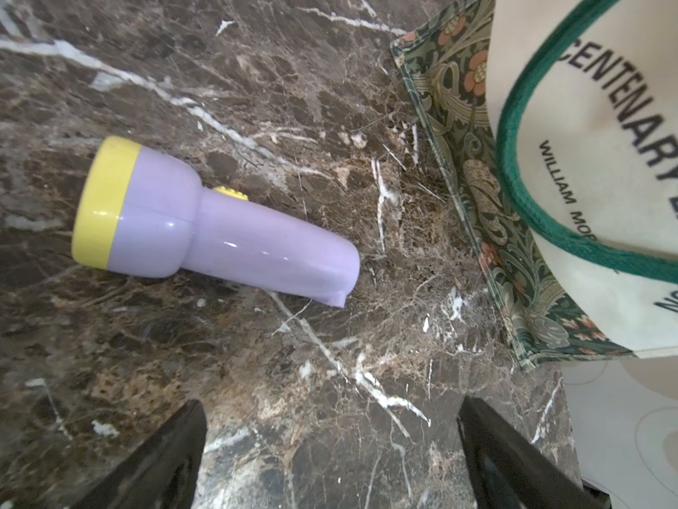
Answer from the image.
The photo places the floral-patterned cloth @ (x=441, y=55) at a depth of 24.8 cm.
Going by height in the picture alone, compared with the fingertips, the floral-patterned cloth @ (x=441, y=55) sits higher.
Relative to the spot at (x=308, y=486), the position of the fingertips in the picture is higher.
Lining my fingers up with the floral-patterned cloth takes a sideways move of 9.6 cm to the right.
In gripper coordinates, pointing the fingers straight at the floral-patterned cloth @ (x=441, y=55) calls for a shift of 9.6 cm to the right and 12.0 cm up.
